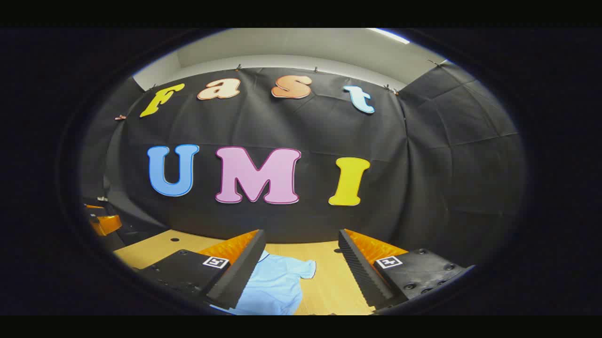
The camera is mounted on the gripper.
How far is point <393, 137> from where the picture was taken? I'd say 0.633 m.
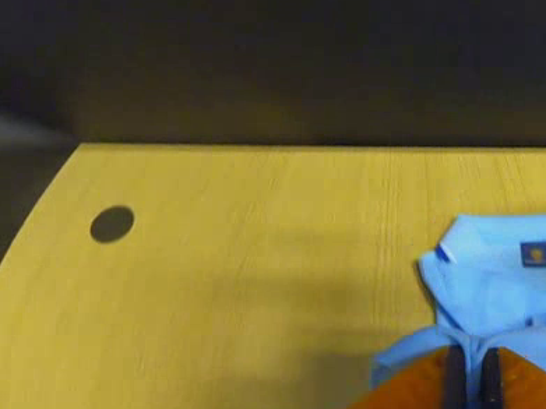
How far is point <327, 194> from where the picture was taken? I'd say 0.430 m.
